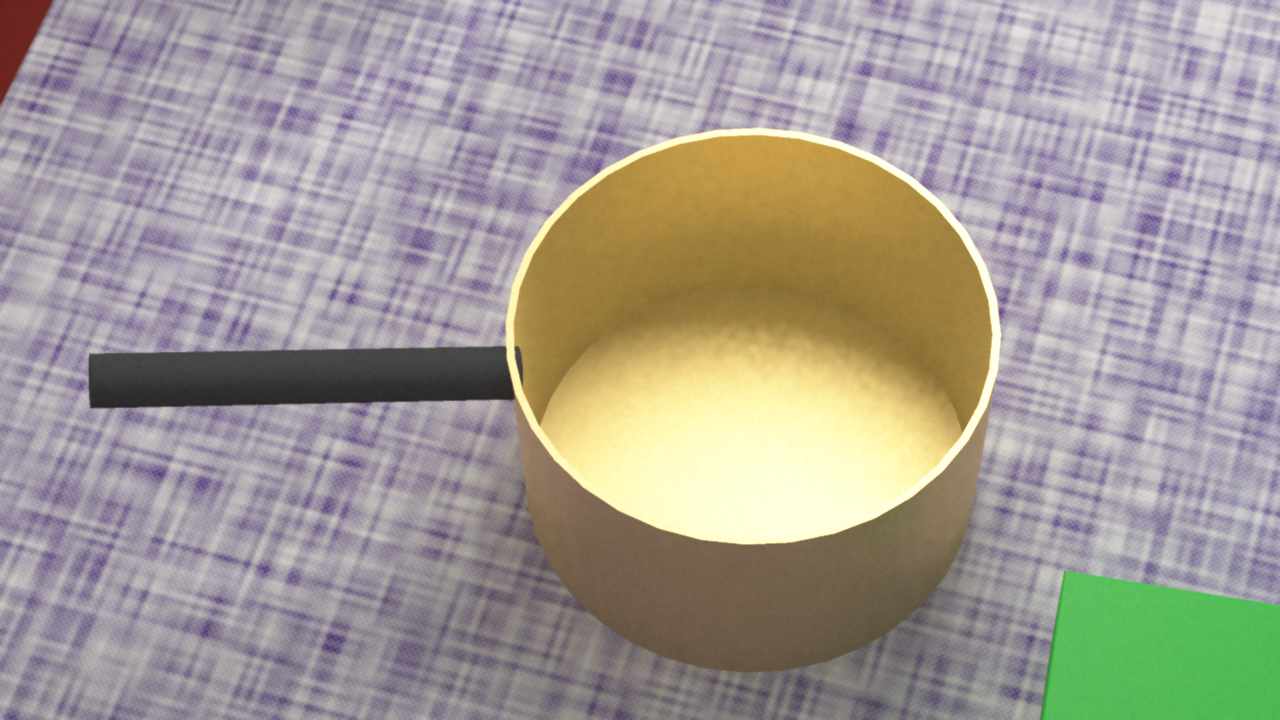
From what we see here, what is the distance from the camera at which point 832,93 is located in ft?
5.234

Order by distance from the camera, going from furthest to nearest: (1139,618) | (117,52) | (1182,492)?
(117,52), (1182,492), (1139,618)

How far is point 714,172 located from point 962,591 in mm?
207

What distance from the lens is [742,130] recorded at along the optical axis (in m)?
1.443

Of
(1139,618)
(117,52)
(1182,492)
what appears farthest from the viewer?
(117,52)

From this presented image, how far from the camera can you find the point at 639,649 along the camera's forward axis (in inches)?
56.77

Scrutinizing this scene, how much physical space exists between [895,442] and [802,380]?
0.167 feet

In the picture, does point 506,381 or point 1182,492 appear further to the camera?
point 1182,492

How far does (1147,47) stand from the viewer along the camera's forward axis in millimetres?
1606

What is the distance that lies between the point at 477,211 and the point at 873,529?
0.990 feet

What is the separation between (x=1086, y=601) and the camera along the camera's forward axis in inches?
54.13

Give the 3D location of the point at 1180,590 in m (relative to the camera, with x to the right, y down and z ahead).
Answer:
(0.217, 0.092, 1.377)

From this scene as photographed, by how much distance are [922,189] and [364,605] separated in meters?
0.294

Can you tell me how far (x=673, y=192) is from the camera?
57.72 inches

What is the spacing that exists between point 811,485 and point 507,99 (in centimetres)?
25.1

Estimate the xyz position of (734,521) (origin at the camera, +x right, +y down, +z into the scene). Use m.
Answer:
(0.040, 0.069, 1.469)

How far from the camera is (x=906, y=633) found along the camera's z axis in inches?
56.84

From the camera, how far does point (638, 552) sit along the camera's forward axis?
4.489 feet

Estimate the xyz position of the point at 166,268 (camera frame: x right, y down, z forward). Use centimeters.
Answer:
(-21.4, -4.1, 155.0)

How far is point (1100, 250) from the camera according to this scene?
1545mm

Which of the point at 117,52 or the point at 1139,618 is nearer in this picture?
the point at 1139,618

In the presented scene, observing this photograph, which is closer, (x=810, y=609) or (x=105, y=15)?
(x=810, y=609)

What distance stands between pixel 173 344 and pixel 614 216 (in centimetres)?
21.5
